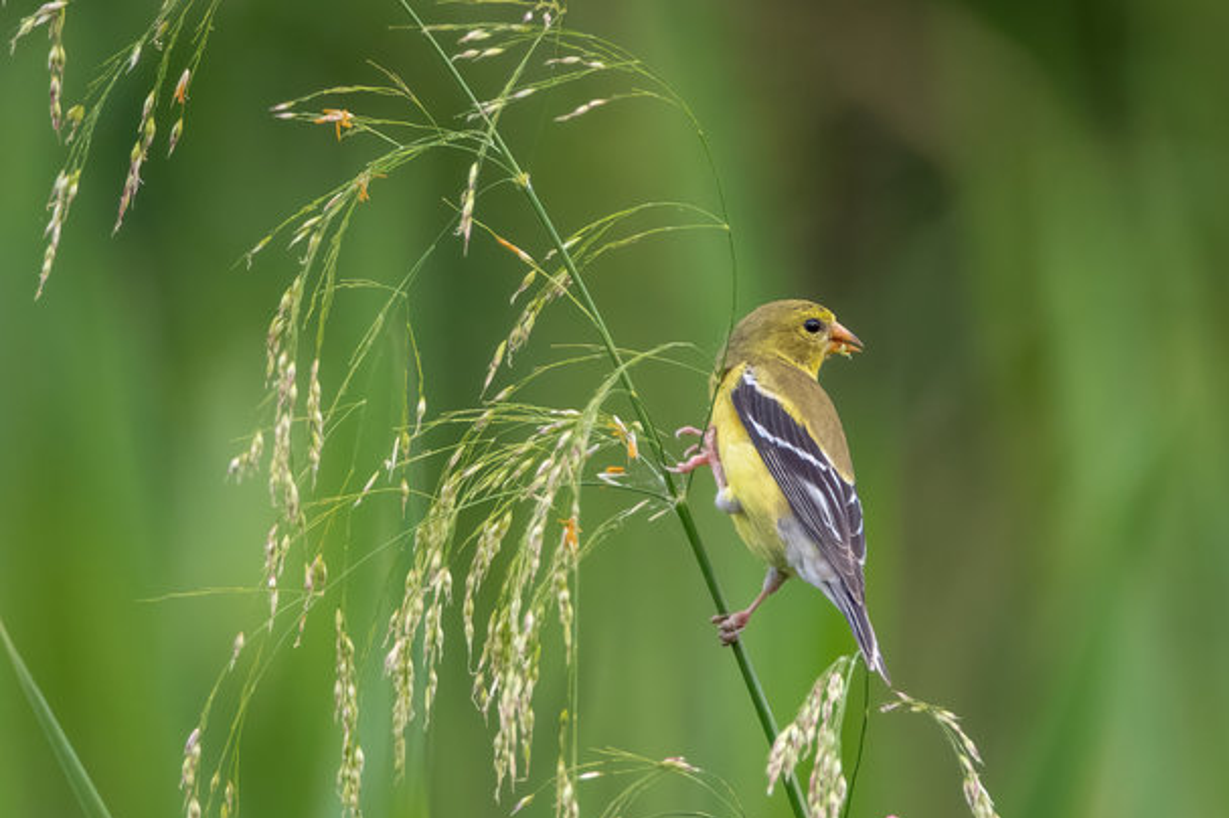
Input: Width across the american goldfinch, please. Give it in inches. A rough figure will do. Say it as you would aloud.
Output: Two inches
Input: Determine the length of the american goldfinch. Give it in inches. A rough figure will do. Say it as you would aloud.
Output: Four inches
